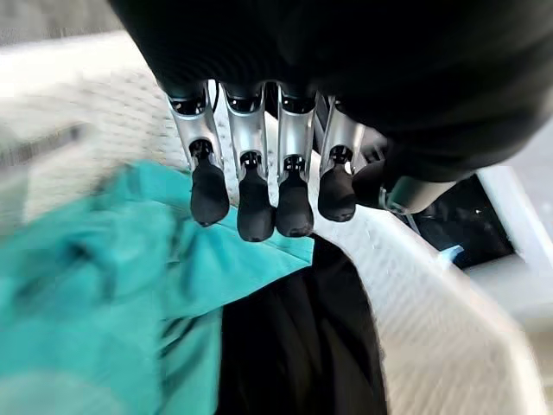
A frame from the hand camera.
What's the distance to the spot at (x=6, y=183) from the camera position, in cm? ~15.5 centimetres
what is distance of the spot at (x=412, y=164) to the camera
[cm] ~7.1 centimetres
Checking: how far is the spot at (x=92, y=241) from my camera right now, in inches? ~7.0 inches
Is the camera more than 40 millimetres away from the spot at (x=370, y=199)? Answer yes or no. Yes
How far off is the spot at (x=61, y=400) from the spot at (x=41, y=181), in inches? ~5.1 inches
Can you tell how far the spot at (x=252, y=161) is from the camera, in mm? ~123 millimetres
